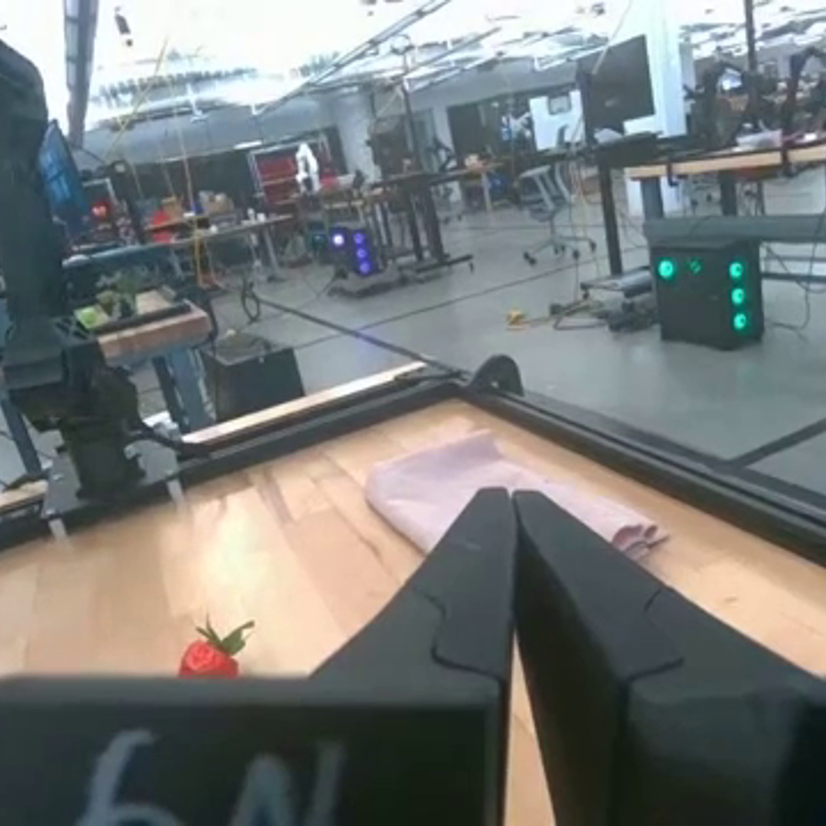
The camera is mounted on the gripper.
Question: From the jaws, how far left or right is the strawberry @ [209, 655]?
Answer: It comes to 0.142 m to the left.

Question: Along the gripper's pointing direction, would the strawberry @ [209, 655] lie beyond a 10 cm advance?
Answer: Yes

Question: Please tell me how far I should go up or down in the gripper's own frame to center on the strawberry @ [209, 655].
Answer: Move the gripper 0.217 m down.

